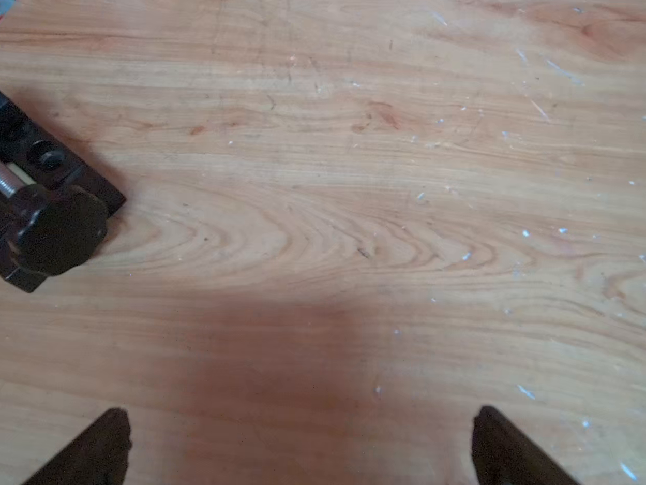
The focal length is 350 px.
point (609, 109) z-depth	0.21 m.
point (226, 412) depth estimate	0.14 m.
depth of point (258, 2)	0.25 m.
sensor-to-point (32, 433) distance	0.14 m.
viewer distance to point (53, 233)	0.14 m.
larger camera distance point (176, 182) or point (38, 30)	Point (38, 30).
